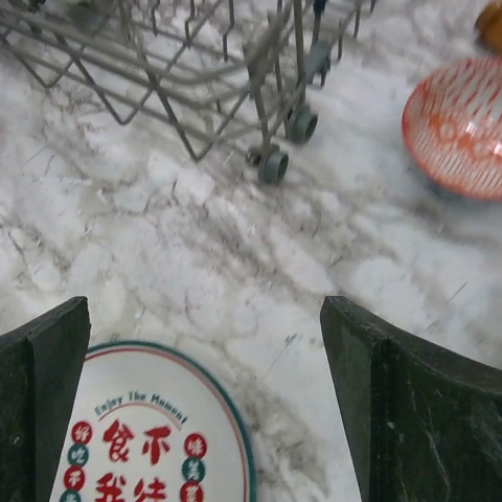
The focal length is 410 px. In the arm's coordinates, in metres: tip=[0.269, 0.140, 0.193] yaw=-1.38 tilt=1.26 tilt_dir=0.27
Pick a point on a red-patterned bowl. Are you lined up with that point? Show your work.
Red-patterned bowl: at (479, 120)
Spot straight below the gripper: (267, 360)
Error right in the picture ≈ 0.186 m
Error up in the picture ≈ 0.182 m
Picture right, in the arm's axes = (cos(yaw), sin(yaw)) = (cos(-1.38), sin(-1.38)) = (0.190, -0.982)
Picture up, in the arm's axes = (-sin(yaw), cos(yaw)) = (0.982, 0.190)
Move = error right · picture right + error up · picture up = 0.186 · (0.190, -0.982) + 0.182 · (0.982, 0.190) = (0.214, -0.148) m
Goal = tip + move = (0.269, 0.140) + (0.214, -0.148) = (0.483, -0.008) m
Distance to move = √(0.214² + (-0.148)²) = 0.260 m
Lined up (within 0.02 m)? 0.260 ≥ 0.02, so no
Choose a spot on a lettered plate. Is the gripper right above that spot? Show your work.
Lettered plate: at (156, 433)
Spot straight below the gripper: (267, 360)
Error right in the picture ≈ -0.088 m
Error up in the picture ≈ -0.052 m
Picture right, in the arm's axes = (cos(yaw), sin(yaw)) = (cos(-1.38), sin(-1.38)) = (0.190, -0.982)
Picture up, in the arm's axes = (-sin(yaw), cos(yaw)) = (0.982, 0.190)
Move = error right · picture right + error up · picture up = -0.088 · (0.190, -0.982) + (-0.052) · (0.982, 0.190) = (-0.068, 0.077) m
Goal = tip + move = (0.269, 0.140) + (-0.068, 0.077) = (0.201, 0.217) m
Distance to move = √((-0.068)² + 0.077²) = 0.103 m
Lined up (within 0.02 m)? 0.103 ≥ 0.02, so no
